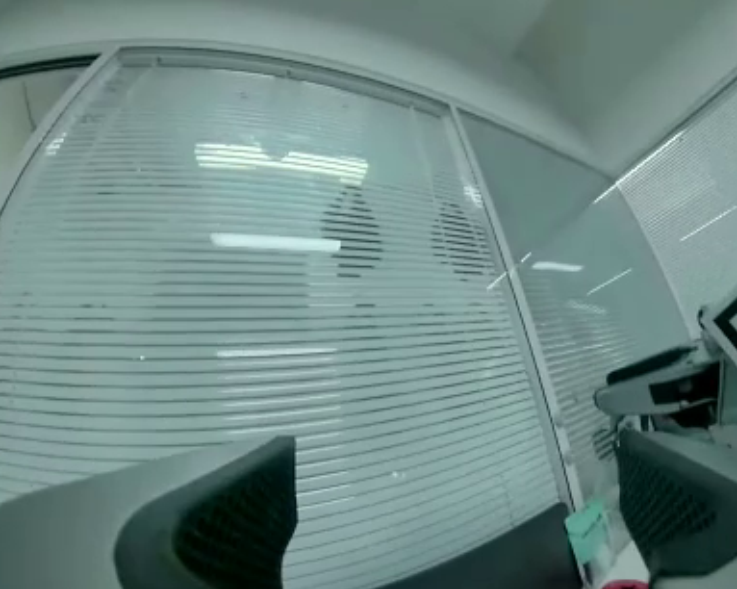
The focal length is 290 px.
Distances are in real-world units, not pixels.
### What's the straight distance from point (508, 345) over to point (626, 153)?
~185.3 cm

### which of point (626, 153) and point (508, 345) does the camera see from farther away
point (626, 153)

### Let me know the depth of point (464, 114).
~113.7 cm

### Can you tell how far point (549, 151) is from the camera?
~126.1 cm

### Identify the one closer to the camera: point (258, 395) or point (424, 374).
point (258, 395)

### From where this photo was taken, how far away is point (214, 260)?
~61.4 cm

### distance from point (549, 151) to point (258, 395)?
~166.2 cm

